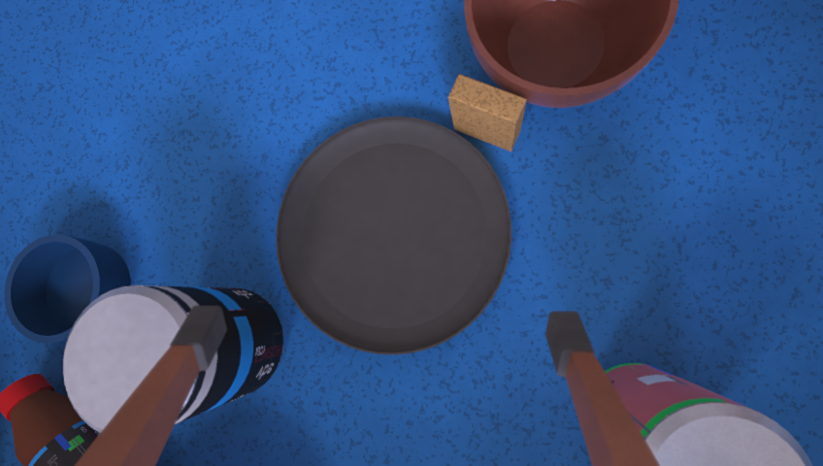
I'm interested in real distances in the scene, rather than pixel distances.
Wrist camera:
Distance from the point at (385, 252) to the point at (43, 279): 0.256 metres
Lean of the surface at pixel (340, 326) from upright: 68°
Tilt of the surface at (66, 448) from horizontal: 38°
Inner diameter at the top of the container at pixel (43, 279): 0.064 metres
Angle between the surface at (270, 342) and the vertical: 0°
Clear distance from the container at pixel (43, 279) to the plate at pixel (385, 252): 0.118 metres
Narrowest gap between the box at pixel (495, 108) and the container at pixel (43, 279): 0.258 metres
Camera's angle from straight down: 11°
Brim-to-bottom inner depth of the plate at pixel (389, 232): 0.009 metres
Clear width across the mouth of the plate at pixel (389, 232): 0.157 metres
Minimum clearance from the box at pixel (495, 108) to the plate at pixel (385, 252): 0.005 metres
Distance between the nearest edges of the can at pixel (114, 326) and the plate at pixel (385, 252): 0.017 metres
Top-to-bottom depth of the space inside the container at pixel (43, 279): 0.026 metres
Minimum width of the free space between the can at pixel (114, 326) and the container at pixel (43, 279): 0.050 metres
